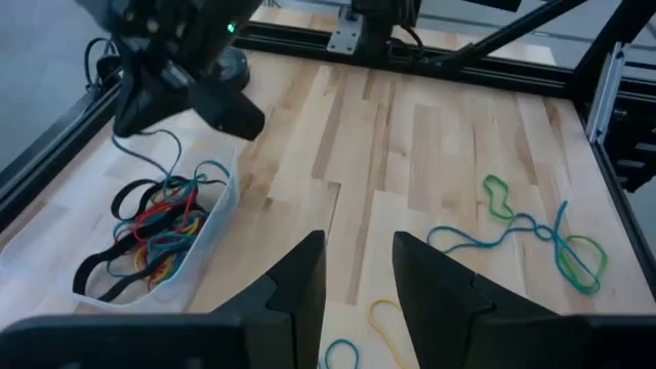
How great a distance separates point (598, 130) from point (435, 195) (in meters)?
0.305

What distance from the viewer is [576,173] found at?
465 millimetres

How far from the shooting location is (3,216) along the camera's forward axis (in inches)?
14.57

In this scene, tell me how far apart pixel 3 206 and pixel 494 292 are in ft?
1.657

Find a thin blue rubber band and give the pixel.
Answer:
(155,163)

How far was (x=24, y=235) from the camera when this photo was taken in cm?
36.9

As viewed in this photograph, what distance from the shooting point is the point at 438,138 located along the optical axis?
1.633 ft

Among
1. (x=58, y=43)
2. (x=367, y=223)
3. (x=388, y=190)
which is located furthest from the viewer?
(x=58, y=43)

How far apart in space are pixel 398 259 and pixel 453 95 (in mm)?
532

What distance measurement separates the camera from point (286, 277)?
0.239 feet

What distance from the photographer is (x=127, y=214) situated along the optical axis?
39.1 centimetres

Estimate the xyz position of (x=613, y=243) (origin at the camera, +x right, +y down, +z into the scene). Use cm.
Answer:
(34.2, 6.7, 39.7)

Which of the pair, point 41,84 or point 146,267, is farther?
point 41,84

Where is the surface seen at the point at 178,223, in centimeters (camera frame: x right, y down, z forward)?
(-16.6, 4.0, 36.2)

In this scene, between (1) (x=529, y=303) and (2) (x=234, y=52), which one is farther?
(2) (x=234, y=52)

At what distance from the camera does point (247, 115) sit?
0.256 m

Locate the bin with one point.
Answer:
(219, 200)

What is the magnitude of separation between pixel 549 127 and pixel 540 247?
0.236 m

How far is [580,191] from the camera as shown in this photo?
1.465 feet
